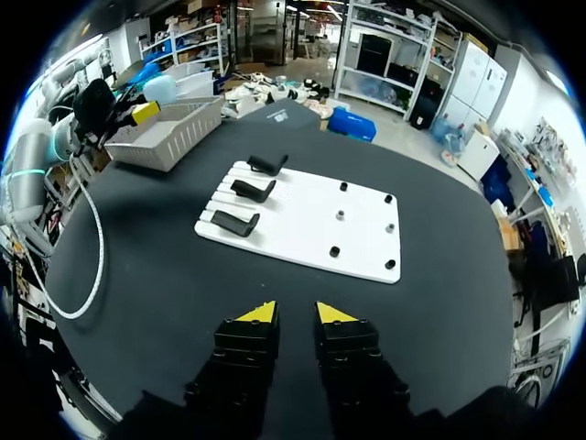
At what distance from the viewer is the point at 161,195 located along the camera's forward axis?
0.968ft

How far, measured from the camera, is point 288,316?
0.21 metres

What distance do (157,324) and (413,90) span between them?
331.2 centimetres

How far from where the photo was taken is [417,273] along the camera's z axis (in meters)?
0.24

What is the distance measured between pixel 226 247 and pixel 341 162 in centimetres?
26.5

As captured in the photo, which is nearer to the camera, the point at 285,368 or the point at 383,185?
the point at 285,368

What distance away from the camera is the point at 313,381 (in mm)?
170

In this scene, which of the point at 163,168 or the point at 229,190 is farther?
the point at 163,168

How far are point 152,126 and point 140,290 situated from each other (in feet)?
1.95

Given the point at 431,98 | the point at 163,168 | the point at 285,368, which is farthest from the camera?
the point at 431,98

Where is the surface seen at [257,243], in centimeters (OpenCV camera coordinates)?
(-5.2, 1.7, 25.0)

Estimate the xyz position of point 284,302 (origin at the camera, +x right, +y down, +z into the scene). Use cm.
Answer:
(-1.5, 8.7, 21.8)

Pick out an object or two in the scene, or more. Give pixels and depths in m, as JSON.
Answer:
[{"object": "slatted grey basket", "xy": [169, 132], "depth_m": 0.283}, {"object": "board", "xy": [311, 224], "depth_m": 0.270}]

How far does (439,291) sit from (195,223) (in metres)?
0.39

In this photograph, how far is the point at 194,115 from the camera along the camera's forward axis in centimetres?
31.8

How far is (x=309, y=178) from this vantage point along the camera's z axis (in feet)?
1.04

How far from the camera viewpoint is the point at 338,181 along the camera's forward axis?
12.56 inches

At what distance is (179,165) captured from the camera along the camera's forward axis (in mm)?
342
